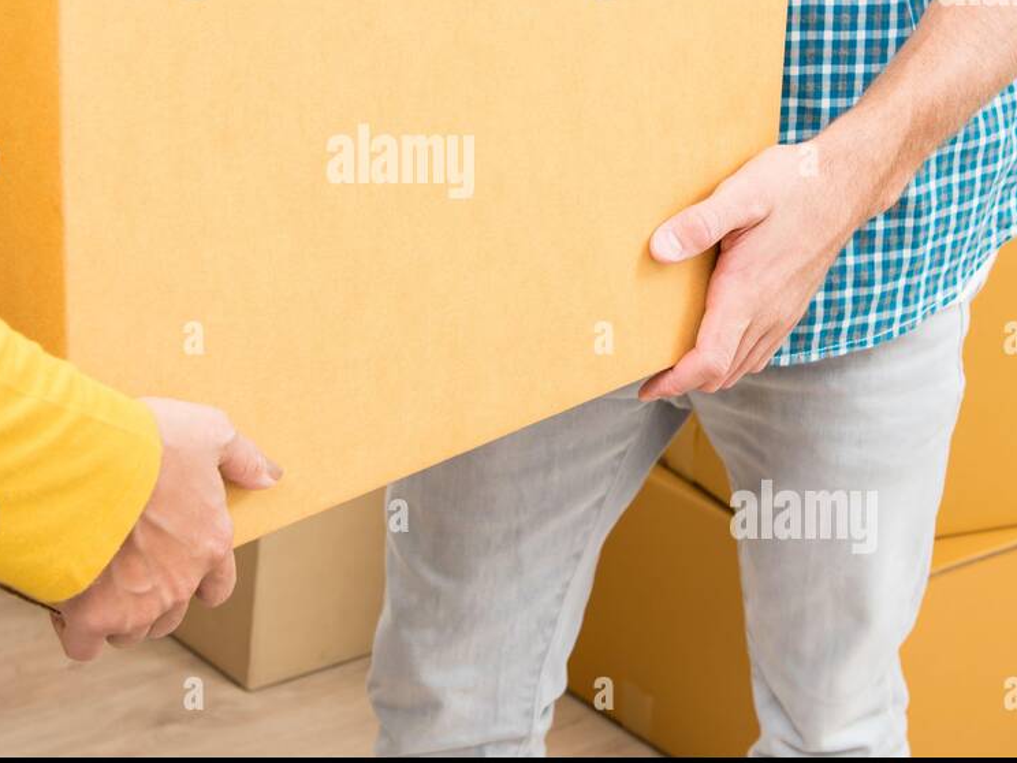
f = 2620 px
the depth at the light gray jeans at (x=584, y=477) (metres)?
2.117m.
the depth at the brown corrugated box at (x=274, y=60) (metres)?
1.466m.
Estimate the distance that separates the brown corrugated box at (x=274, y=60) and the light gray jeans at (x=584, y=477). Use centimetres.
74.8cm.
